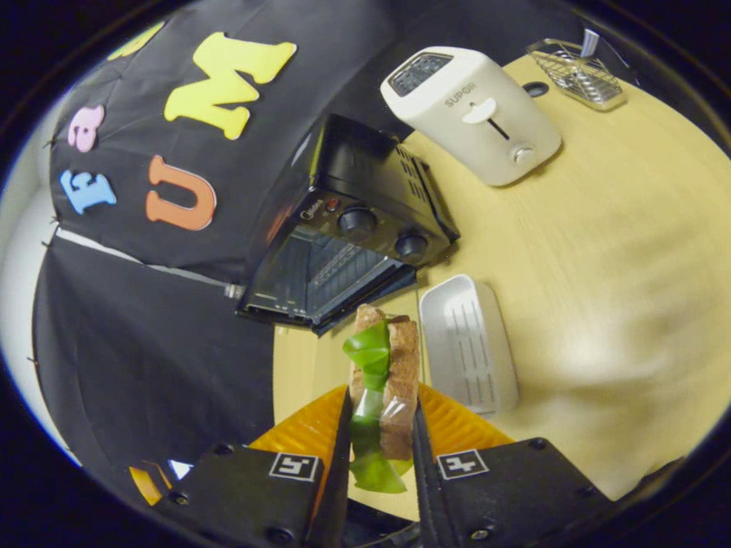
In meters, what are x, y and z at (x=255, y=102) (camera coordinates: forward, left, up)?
(0.467, 0.268, 0.479)

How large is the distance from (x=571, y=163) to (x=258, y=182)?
2.444 feet

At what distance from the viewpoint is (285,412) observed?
0.587 m

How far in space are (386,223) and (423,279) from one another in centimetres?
13.5

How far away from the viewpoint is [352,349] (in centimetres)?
11.9

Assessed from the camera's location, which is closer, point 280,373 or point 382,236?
point 382,236

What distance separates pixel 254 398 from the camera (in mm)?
1031

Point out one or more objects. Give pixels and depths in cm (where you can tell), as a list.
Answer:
- boxy black oven (343,244)
- sandwich (383,382): 11.1 cm
- pale wood table (620,252)

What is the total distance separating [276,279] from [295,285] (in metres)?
0.042

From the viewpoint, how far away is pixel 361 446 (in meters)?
0.096

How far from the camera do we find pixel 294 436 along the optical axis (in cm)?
8.0

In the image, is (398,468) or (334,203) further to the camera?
(334,203)

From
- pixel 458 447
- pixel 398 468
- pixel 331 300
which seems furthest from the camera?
pixel 331 300

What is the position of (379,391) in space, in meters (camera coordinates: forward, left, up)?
(0.109, -0.006, -0.061)

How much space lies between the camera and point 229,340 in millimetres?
1040

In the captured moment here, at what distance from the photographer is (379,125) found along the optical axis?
569 millimetres

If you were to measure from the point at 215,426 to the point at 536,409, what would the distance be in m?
1.258

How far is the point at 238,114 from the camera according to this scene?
0.488 meters
